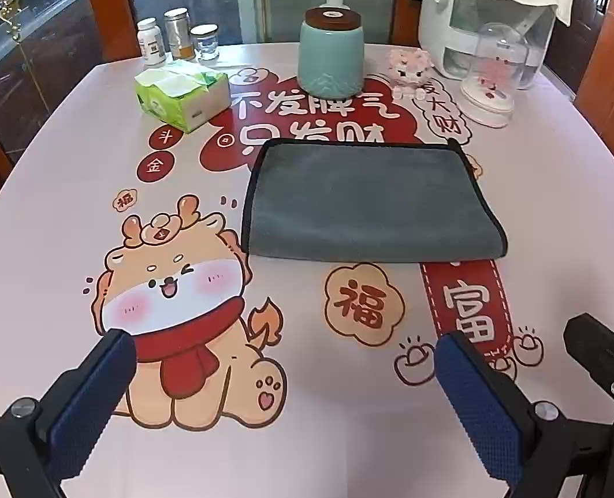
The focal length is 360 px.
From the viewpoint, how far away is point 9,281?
1.130ft

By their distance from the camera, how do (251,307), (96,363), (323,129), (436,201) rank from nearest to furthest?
(96,363)
(251,307)
(436,201)
(323,129)

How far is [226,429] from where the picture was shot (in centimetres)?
27.7

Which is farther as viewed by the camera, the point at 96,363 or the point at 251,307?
the point at 251,307

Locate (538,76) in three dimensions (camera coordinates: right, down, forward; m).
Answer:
(0.591, -0.418, 0.673)

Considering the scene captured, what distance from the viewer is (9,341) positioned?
0.301 m

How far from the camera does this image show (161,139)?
49.3 centimetres

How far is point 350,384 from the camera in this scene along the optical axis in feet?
0.996

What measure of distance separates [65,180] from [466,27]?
73.4 centimetres

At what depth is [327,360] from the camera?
0.316 meters

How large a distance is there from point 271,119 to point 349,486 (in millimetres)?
490

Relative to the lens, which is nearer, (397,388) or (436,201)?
(397,388)

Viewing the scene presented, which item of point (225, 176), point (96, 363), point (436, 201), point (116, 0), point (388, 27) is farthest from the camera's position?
point (388, 27)

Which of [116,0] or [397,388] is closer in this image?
[397,388]

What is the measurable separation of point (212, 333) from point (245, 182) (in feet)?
0.659

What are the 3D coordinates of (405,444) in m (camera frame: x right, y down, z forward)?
(0.089, 0.172, 0.271)

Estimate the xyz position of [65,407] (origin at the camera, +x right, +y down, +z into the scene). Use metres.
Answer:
(-0.057, 0.039, 0.065)

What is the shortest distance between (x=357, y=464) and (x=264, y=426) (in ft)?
0.288

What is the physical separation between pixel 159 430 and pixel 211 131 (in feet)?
1.354

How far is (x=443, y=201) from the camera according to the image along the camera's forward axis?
0.414m

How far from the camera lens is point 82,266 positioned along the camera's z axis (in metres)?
0.363

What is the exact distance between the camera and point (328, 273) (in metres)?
0.368

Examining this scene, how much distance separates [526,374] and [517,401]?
11.87 inches
